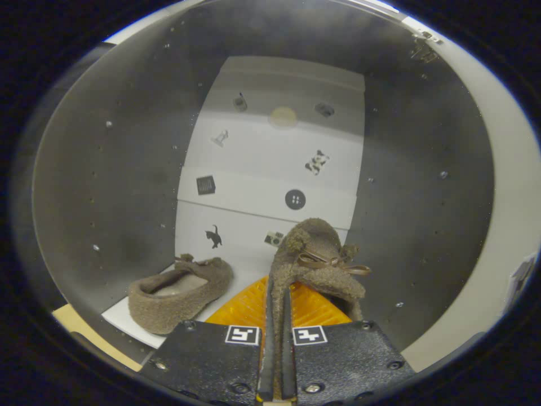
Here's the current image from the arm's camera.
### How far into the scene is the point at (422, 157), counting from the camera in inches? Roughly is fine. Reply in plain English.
It's 6 in away.

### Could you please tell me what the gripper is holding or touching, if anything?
The gripper appears to be holding a fuzzy brown shoe with a lace bow.

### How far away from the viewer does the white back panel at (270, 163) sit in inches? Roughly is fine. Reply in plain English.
Looks like 12 in.

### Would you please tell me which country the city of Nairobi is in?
Nairobi is in Kenya.

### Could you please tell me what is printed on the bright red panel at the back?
The panel is white, with small pictures on it.

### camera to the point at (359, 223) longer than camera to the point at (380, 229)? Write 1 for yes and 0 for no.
1

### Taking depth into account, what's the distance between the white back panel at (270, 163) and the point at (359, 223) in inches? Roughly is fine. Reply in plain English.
About 8 in, straight-line.

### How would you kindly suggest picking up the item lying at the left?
Gently pinch one side near the opening.

